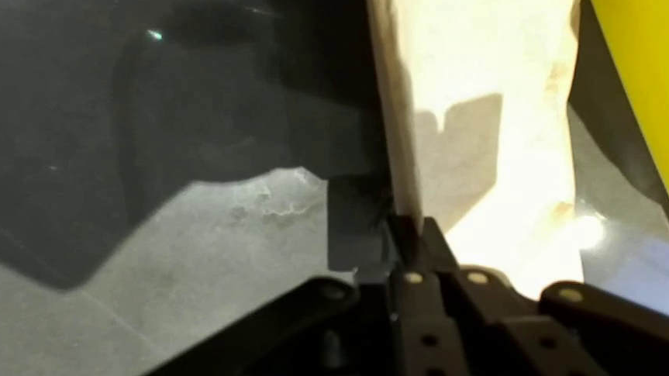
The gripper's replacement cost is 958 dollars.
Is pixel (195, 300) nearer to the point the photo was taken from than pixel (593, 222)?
Yes
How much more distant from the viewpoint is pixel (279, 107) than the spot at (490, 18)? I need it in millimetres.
Approximately 35 mm
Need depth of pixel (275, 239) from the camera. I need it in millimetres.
Approximately 231 mm
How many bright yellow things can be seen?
There is one bright yellow thing in view.
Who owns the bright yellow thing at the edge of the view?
The photo can't tell.
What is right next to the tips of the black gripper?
A pale, cream-coloured item that looks like paper or a bag is right by the gripper's tips.
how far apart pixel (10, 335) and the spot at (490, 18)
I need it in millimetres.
Approximately 209 mm
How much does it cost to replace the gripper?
Replacing the gripper costs 958 dollars.
